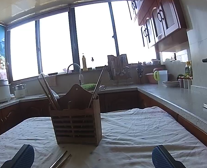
Looking at point (37, 58) and point (128, 146), the one further back is point (37, 58).
The additional distance from the camera to point (171, 42), beyond point (78, 131), is 3 ft.
Weighing point (106, 23) against point (57, 96) for camera distance, the nearer is point (57, 96).
From the viewpoint of this photo, point (111, 22) is 7 ft away.
